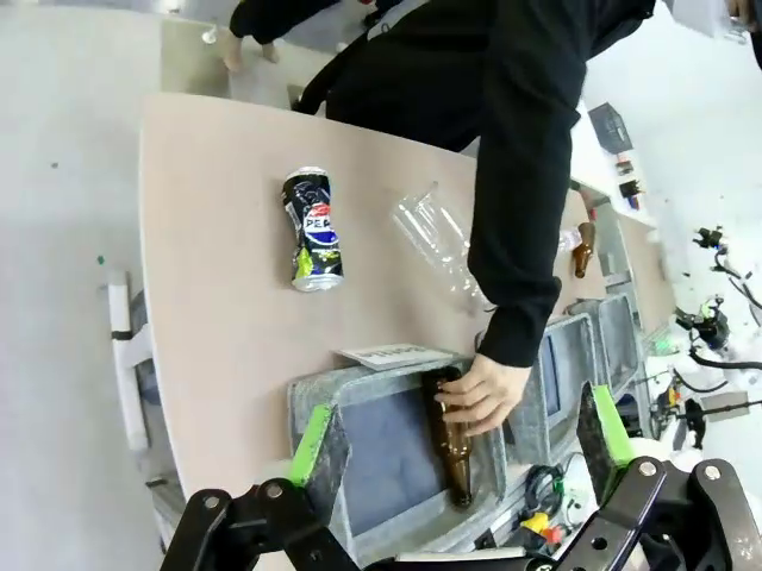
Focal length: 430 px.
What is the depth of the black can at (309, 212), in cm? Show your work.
Actual size ~ 13.9 cm
Edge pixels: (304, 167), (319, 291)
Apparent size = sqrt((319 - 304)**2 + (291 - 167)**2) = 125 px
Distance from the camera = focal length * actual size / apparent size = 430 * 13.9 / 125 = 47.8 cm
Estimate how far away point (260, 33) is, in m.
1.349
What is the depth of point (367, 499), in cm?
47.6
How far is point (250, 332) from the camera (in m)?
0.431
